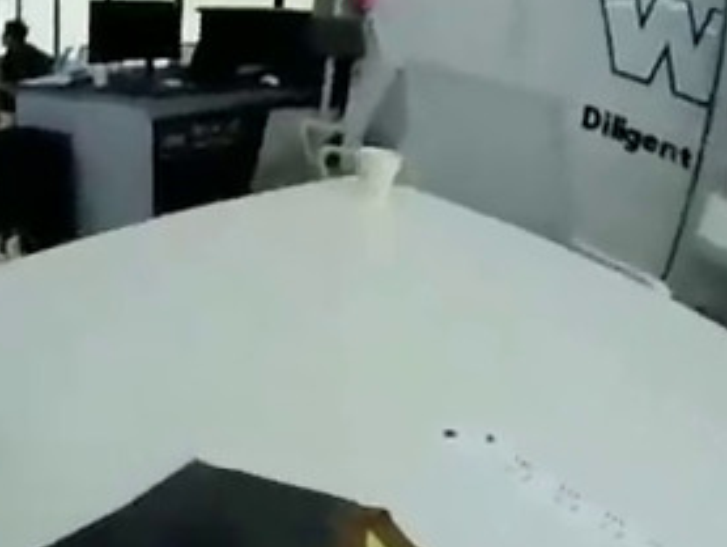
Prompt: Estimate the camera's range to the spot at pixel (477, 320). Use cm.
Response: 58 cm.

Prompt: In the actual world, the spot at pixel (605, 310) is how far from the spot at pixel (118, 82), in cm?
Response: Somewhere around 219 cm.

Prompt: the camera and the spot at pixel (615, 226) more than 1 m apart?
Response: Yes.

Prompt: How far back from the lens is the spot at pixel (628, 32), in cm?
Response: It's 208 cm away.

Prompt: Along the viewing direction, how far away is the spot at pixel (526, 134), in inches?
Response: 48 in, roughly.

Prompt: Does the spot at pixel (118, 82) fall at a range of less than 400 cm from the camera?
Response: Yes.

